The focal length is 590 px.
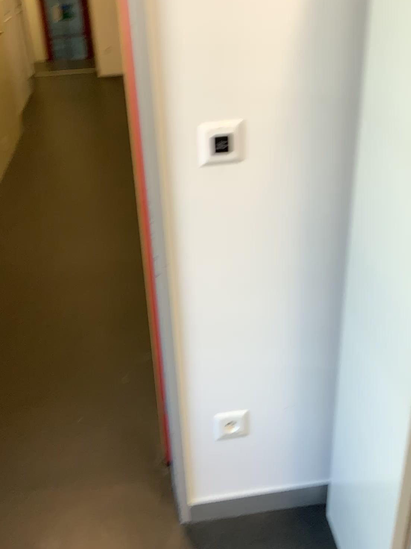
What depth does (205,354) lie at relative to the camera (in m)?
1.54

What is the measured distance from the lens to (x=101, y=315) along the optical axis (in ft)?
9.30

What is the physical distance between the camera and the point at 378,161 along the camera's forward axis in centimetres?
113

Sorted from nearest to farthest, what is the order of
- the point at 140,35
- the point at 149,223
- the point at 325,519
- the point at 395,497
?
the point at 140,35
the point at 395,497
the point at 149,223
the point at 325,519

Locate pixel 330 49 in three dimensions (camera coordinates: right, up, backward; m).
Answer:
(0.26, 0.46, -1.22)

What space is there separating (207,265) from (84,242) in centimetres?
227

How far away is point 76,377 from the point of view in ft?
7.97

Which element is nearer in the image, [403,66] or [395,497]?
[403,66]

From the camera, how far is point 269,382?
5.31 feet

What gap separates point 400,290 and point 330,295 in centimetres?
45

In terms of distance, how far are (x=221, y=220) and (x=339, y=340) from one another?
0.45m

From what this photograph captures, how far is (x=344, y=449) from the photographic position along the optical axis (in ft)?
5.04

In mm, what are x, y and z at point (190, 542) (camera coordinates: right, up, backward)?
(-42, -770, -1734)

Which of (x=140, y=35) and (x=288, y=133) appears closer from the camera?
(x=140, y=35)

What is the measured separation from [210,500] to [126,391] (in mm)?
675

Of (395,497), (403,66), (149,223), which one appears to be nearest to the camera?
(403,66)

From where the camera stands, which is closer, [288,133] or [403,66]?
[403,66]

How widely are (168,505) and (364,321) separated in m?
0.93

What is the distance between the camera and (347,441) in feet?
4.93

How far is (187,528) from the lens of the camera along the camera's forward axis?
177 cm

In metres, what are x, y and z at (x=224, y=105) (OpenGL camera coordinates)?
(0.04, 0.36, -1.24)

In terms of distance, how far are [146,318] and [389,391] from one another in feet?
5.24

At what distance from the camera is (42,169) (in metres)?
4.82
